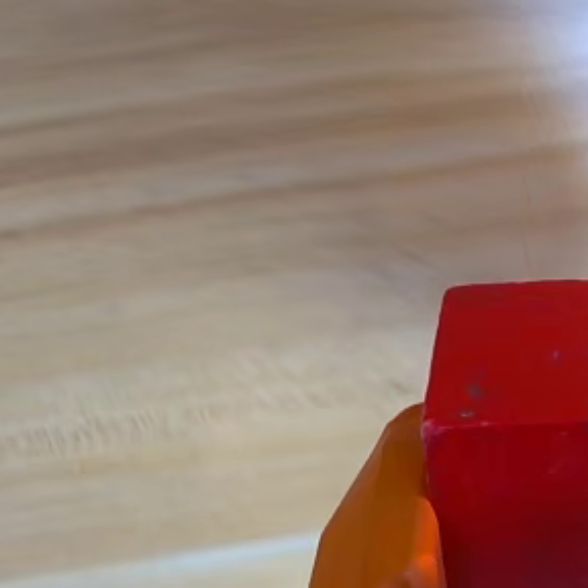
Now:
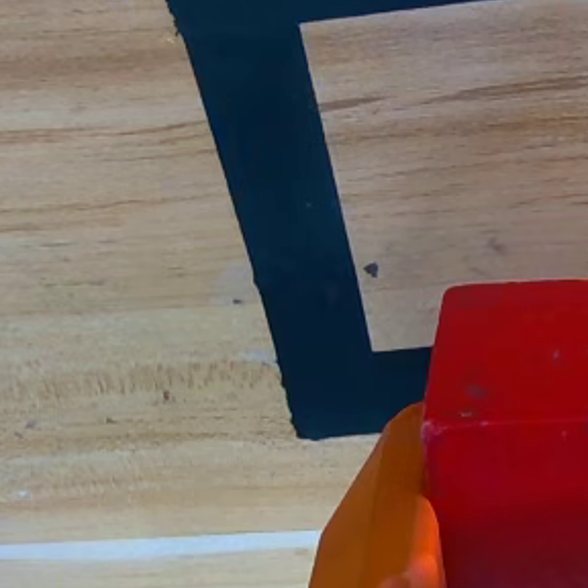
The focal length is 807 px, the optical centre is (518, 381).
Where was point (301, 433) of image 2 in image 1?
out of view
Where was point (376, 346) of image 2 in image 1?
out of view
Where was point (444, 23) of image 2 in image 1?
out of view
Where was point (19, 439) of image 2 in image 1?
out of view
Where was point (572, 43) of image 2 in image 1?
out of view
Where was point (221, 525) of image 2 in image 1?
out of view
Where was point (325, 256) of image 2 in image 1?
out of view
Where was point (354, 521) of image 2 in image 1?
on the gripper
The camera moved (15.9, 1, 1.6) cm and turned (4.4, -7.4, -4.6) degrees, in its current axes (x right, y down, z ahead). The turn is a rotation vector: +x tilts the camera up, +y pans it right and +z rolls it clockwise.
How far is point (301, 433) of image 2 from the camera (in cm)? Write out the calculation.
Match in image 1: out of view, so can't triangulate
Depth ≈ 17.6 cm
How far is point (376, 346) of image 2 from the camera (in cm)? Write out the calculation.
Match in image 1: out of view, so can't triangulate
Depth ≈ 16.3 cm
